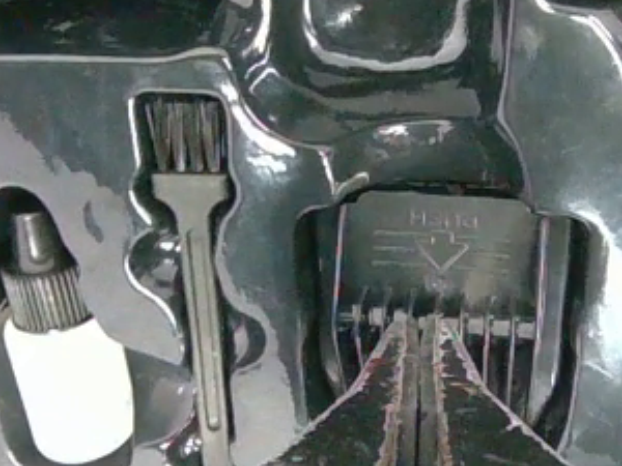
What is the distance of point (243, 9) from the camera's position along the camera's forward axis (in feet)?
0.472

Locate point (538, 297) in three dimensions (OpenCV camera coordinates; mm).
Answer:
(43, 12, 150)

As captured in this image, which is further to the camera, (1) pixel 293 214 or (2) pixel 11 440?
(2) pixel 11 440

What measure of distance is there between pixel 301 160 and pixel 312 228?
1.5 centimetres

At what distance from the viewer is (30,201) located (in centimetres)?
15.4

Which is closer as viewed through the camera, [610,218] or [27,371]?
[610,218]

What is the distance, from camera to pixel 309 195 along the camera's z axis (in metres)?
0.143

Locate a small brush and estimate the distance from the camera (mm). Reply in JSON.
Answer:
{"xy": [193, 272], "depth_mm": 153}

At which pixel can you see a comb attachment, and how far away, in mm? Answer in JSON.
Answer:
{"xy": [430, 253], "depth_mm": 150}

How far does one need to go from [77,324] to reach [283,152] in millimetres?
54

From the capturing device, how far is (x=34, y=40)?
0.145 meters

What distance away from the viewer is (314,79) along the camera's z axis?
0.156 metres

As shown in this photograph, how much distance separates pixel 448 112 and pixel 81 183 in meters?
0.065

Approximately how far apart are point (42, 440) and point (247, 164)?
7.5 cm

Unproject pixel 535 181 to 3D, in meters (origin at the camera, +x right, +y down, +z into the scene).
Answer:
(0.038, -0.009, 0.135)

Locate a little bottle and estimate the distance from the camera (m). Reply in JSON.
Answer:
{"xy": [48, 334], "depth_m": 0.161}

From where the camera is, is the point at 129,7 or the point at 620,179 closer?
the point at 620,179

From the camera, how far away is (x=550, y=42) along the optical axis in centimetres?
12.4

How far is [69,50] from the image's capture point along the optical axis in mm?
140

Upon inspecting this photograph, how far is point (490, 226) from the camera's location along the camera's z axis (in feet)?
0.480
